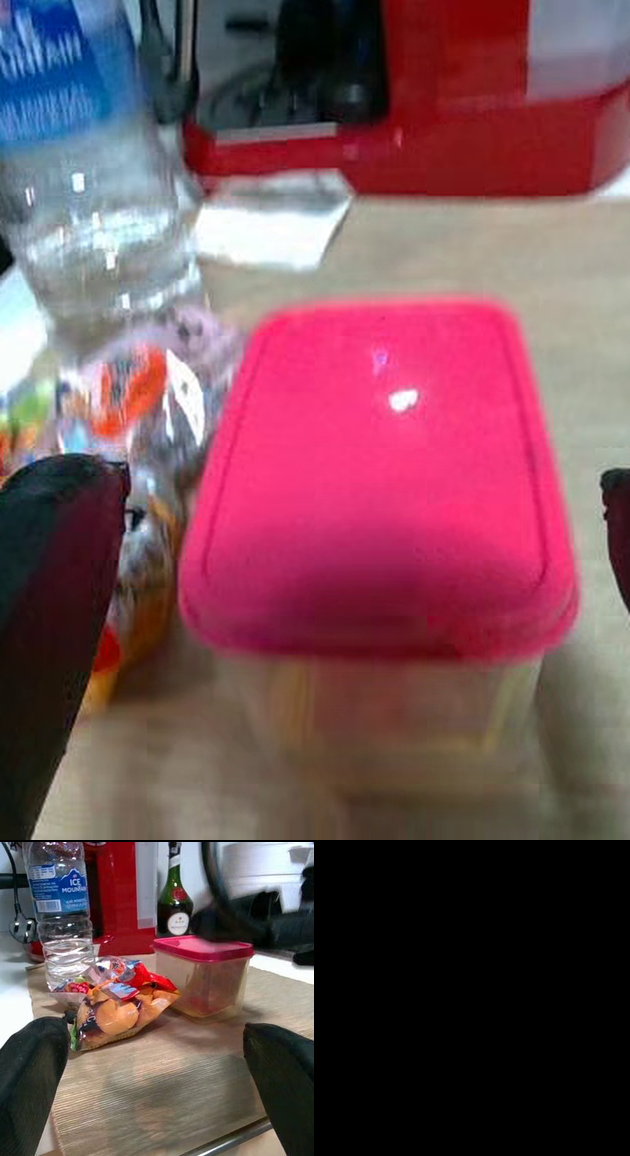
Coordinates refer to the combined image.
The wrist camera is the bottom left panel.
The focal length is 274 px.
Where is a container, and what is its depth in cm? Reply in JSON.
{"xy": [202, 972], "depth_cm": 24.1}
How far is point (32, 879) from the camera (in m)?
0.277
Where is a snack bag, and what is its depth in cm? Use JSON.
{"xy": [115, 1007], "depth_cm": 21.1}
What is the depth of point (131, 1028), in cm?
21.5
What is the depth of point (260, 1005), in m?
0.286
